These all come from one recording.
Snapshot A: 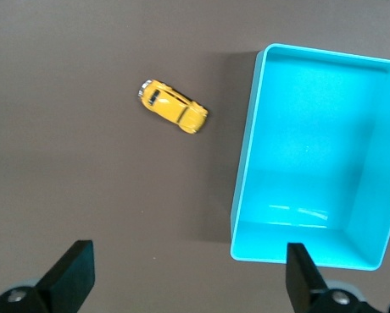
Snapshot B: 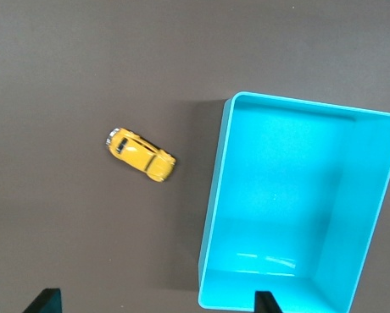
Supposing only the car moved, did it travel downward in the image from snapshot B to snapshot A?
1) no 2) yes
1)
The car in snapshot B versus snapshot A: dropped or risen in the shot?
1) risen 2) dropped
2)
